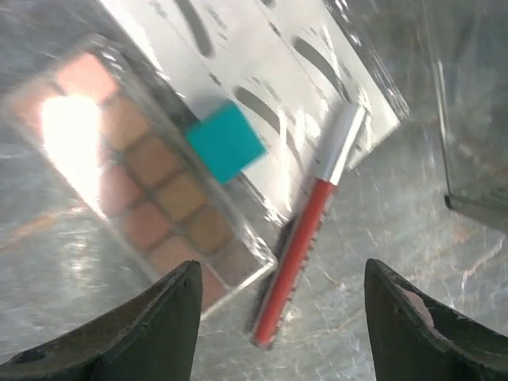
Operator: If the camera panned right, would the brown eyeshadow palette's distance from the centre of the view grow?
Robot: yes
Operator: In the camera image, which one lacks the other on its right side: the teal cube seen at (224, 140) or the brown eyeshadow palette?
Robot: the teal cube
